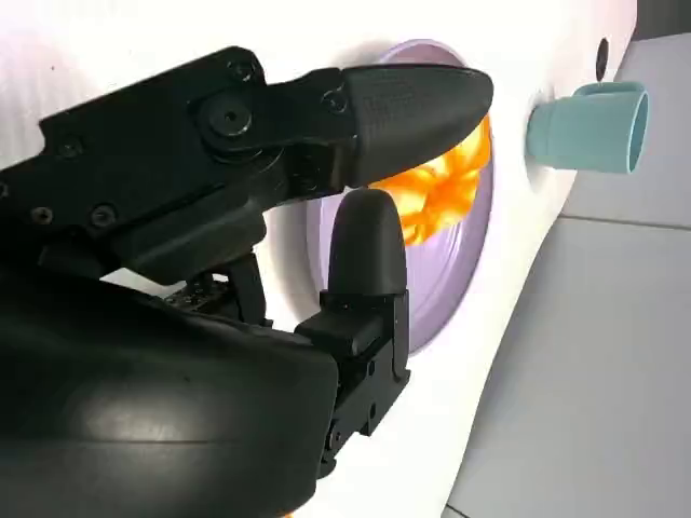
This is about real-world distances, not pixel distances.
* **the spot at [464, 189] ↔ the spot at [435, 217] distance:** 32 millimeters
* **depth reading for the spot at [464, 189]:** 295 millimeters
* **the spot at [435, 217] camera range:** 285 millimeters
